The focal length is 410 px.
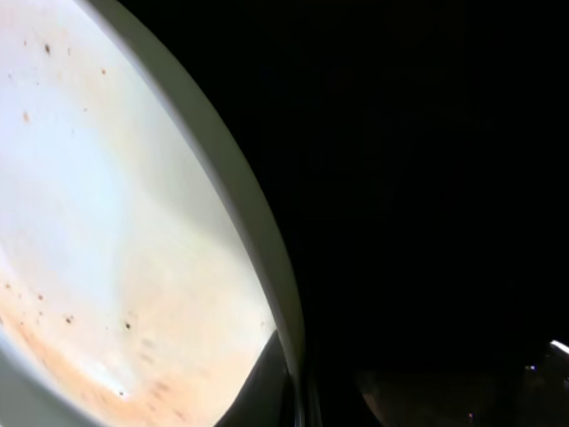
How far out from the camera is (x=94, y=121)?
0.111 m

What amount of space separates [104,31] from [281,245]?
0.212 ft

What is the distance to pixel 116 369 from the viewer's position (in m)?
0.152

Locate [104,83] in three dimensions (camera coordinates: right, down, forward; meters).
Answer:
(-0.045, -0.032, 0.104)

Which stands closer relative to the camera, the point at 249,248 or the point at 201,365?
the point at 249,248

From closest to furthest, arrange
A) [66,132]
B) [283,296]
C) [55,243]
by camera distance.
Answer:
[283,296] → [66,132] → [55,243]

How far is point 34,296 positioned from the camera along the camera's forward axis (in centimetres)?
16.1

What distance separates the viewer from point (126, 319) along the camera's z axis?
0.459 ft

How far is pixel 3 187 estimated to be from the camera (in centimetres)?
14.6

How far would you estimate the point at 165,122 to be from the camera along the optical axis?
0.325ft

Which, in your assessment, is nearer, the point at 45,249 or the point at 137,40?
the point at 137,40

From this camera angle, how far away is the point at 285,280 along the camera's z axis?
93mm

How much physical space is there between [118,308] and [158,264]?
3.1 cm

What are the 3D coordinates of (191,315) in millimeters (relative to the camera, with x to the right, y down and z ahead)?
(-28, 30, 123)

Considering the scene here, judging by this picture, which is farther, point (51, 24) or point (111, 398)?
point (111, 398)

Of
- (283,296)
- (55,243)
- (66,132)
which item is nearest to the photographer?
(283,296)

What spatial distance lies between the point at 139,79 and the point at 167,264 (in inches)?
2.01

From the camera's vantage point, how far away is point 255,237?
92mm

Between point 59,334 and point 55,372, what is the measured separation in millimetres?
18

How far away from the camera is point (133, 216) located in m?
0.118

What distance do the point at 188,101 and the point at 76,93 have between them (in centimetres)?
3.9

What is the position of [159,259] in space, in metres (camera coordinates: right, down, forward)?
(-0.036, 0.013, 0.120)

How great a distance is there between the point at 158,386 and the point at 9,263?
0.076m
